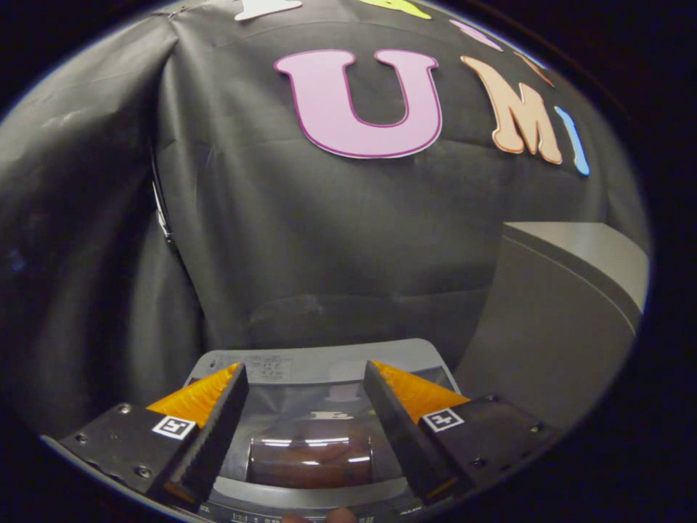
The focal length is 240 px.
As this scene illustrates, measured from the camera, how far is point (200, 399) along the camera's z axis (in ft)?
0.254

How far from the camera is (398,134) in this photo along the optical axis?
0.241 m

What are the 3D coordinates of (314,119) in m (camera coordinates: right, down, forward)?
(-0.029, -0.182, 0.220)

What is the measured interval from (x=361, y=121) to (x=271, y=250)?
21.4 centimetres

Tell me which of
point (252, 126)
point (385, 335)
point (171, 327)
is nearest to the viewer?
point (252, 126)

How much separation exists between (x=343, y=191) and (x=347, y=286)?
0.147 metres

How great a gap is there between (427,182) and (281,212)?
18.9 cm

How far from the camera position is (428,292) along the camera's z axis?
1.163ft

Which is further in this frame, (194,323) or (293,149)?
(194,323)

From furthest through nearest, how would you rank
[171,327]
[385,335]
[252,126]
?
1. [385,335]
2. [171,327]
3. [252,126]

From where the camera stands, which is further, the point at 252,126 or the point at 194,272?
the point at 194,272

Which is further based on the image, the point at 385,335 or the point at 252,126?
the point at 385,335

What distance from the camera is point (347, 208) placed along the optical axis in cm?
28.4

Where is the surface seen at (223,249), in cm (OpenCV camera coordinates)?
(-15.7, -1.9, 27.3)

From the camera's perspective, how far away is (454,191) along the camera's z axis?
0.288 metres

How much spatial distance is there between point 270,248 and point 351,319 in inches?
6.70

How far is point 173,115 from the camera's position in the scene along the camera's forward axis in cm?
17.9

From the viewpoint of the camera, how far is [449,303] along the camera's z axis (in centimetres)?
36.8

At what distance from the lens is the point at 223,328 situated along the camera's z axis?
31.2 cm

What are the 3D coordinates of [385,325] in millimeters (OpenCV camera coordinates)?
(60, 115, 361)

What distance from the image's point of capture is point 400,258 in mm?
325

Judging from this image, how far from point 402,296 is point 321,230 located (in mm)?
166

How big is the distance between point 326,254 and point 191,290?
20.7 cm
